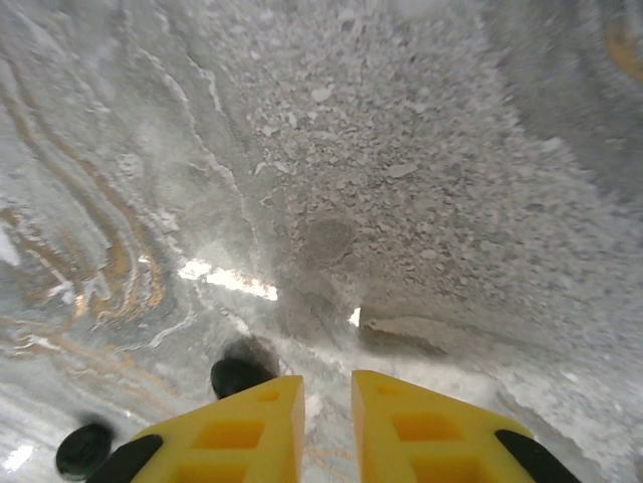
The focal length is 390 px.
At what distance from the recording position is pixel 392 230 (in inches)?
3.52

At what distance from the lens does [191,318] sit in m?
0.108

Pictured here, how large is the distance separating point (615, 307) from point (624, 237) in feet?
0.056

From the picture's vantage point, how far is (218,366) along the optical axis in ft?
0.362

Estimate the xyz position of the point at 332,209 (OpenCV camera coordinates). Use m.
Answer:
(0.002, -0.007, 0.090)

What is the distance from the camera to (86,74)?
8.7 cm

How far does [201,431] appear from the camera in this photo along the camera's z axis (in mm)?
67

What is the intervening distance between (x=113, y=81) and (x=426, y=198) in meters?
0.074

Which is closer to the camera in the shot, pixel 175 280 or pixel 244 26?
pixel 244 26

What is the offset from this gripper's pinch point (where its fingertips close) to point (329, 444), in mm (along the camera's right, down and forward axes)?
(1, 26, 25)

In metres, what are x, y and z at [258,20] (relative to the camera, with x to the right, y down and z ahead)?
(-0.013, -0.044, 0.077)

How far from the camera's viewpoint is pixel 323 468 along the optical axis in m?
0.122

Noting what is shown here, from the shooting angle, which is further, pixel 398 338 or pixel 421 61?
pixel 398 338

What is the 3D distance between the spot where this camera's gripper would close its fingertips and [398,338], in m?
0.022

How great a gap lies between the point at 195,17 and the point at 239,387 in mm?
89

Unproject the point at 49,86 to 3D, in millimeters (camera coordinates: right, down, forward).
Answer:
(-62, -36, 89)

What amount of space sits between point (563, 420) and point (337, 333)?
0.064 m

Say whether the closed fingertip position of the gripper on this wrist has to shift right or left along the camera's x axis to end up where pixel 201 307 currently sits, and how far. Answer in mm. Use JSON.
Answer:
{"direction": "left", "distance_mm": 34}

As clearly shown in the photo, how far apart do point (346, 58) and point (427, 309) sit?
2.34 inches

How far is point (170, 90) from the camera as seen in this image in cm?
8.5

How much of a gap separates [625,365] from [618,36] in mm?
73

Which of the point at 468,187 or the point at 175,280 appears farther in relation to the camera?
the point at 175,280

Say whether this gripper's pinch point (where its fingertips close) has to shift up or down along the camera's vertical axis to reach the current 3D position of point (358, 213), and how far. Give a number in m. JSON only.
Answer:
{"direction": "up", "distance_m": 0.042}

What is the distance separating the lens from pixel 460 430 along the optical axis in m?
0.064

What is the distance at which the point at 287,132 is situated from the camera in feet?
0.278
